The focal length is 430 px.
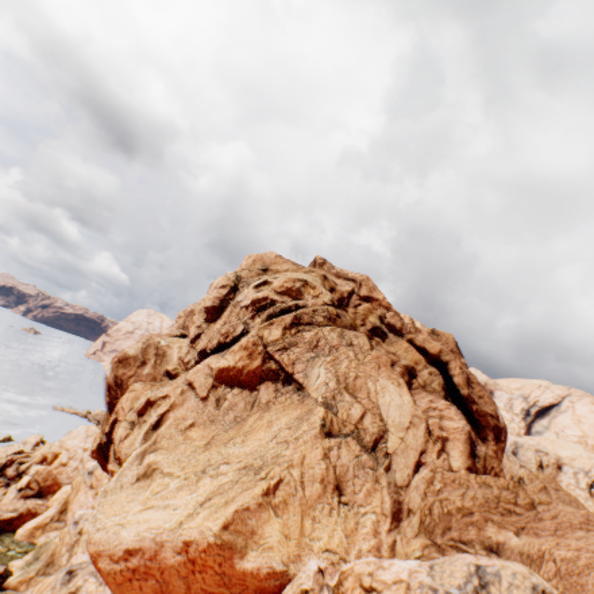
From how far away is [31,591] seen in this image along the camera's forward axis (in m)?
27.9

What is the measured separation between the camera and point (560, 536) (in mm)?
22061

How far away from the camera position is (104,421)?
51923 mm

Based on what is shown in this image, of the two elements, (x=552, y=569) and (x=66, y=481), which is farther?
(x=66, y=481)

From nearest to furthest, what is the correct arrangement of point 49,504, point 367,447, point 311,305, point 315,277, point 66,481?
point 367,447 → point 311,305 → point 315,277 → point 49,504 → point 66,481

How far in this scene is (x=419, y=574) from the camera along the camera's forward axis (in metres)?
20.4

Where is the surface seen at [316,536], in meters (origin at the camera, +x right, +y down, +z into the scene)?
(1.09, 13.27, 24.15)

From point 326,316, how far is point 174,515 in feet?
57.2

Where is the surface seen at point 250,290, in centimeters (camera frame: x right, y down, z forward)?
(-370, -36, 3449)

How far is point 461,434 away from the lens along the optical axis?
33.8m

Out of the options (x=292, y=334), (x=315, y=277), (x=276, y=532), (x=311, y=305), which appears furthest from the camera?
(x=315, y=277)

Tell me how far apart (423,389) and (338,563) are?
1661 centimetres

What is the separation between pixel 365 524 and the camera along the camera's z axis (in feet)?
83.4

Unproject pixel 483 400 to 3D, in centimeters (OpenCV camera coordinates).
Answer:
(1908, 1069, 4427)

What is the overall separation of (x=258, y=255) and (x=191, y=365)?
11460mm

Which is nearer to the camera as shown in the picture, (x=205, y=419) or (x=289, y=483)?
(x=289, y=483)

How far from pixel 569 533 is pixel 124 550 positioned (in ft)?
74.6

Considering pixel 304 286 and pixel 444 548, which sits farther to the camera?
pixel 304 286

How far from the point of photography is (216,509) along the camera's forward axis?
23.5 meters

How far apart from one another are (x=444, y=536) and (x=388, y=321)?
17.9m

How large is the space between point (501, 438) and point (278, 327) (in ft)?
88.8

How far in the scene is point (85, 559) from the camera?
29009 mm

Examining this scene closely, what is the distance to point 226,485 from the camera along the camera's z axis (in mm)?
25106
